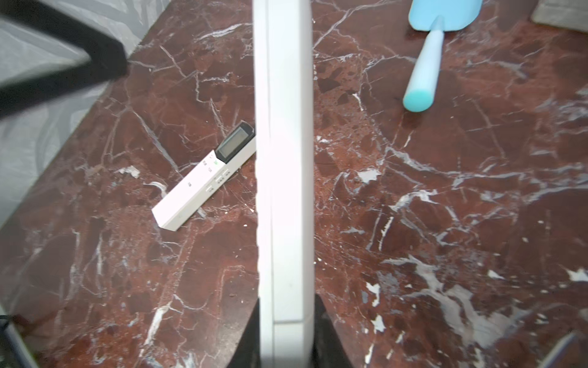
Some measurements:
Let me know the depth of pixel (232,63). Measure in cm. 34.2 cm
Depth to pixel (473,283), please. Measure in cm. 16.0 cm
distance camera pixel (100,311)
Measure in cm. 24.8 cm
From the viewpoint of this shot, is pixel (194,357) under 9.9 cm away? nope
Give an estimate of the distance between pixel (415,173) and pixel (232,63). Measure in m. 0.312 m
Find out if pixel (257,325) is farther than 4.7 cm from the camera yep
